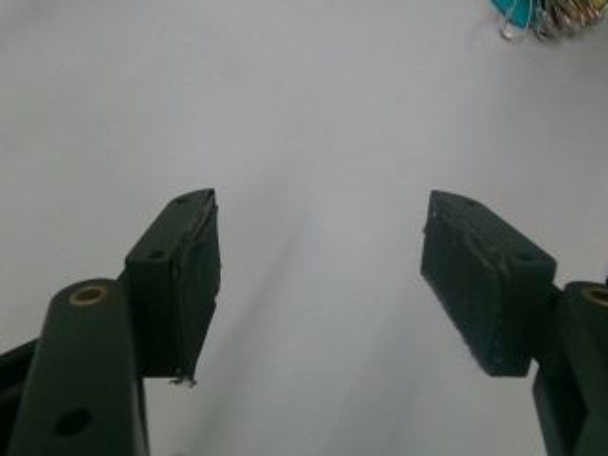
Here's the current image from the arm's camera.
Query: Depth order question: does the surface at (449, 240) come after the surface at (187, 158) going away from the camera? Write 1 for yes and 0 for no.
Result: 0
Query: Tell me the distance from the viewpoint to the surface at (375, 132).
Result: The camera is 19.8 centimetres from the surface at (375, 132).
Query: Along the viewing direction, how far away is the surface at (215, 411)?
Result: Roughly 15.0 centimetres from the viewpoint.
